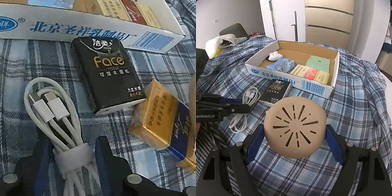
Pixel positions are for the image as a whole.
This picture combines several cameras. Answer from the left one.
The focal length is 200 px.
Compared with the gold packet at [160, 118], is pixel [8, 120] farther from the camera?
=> Nope
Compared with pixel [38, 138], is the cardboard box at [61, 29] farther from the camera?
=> Yep
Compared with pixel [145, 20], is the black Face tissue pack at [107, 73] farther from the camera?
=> Nope
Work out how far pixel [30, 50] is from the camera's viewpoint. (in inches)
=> 5.9 inches
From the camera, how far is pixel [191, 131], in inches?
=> 7.0 inches
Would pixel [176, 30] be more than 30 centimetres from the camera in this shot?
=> Nope
